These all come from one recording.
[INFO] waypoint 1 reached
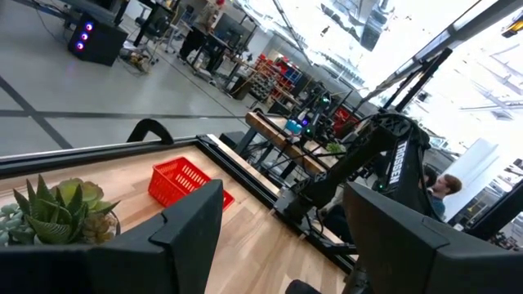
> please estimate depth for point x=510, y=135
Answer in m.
3.62m
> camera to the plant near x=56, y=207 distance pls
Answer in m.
0.23m
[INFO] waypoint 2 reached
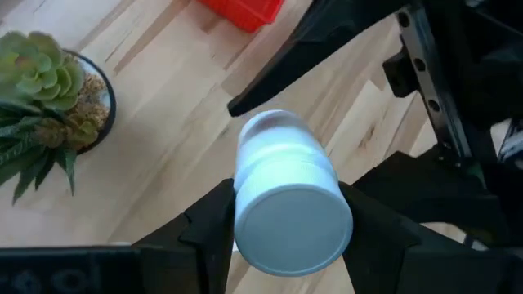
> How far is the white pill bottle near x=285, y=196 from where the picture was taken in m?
0.07m
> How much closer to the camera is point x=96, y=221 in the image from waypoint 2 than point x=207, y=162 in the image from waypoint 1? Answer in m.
0.49m
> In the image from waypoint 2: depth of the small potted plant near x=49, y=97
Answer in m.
0.21m
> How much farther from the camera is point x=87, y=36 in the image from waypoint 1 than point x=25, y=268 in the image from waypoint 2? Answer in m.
2.85m
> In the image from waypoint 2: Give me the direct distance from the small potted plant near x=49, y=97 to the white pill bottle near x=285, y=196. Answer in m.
0.23m
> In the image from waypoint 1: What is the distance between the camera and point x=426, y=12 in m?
3.64m
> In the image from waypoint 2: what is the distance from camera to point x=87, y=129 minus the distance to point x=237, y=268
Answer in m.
-0.10m
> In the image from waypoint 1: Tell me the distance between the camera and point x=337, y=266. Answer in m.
0.73m
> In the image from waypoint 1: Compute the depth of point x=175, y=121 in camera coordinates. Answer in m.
3.17m
